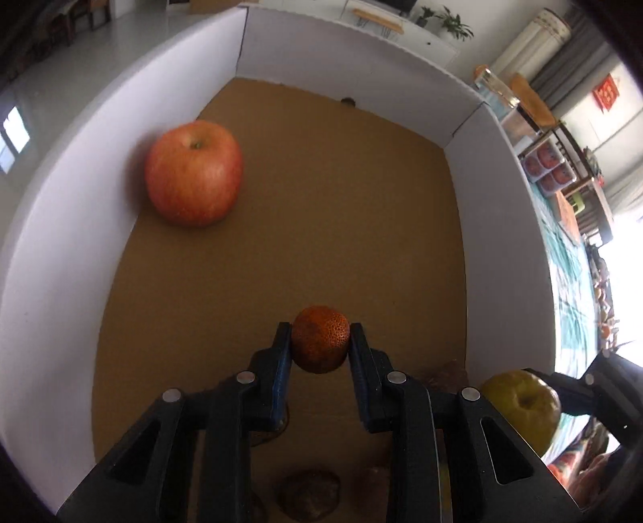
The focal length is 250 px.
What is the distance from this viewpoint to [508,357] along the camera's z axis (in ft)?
0.448

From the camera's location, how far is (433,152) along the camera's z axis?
0.847 feet

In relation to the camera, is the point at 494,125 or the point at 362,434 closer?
the point at 362,434

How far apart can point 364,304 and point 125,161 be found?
0.611 feet

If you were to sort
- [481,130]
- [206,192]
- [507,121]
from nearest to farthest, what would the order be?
1. [206,192]
2. [481,130]
3. [507,121]

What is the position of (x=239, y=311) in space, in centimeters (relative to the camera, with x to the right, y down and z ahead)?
(-4.7, 2.7, 14.2)

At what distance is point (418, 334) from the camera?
0.174m

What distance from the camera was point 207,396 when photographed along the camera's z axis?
6.9 cm

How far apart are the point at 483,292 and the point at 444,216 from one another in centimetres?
8.6

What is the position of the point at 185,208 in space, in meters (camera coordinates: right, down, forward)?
(-0.074, -0.032, 0.121)

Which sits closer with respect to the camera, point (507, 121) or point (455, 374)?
point (455, 374)

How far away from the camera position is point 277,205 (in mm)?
172

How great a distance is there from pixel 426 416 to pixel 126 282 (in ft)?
0.556

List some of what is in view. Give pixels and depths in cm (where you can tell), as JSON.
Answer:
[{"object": "red apple", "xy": [194, 173], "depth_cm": 11.1}, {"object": "small orange tangerine", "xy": [320, 345], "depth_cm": 9.3}, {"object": "white-walled box", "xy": [60, 250]}]

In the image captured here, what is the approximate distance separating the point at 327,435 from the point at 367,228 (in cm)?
15.2

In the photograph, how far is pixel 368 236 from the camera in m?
0.187

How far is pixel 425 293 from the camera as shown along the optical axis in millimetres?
188

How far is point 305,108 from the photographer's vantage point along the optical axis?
0.709 feet
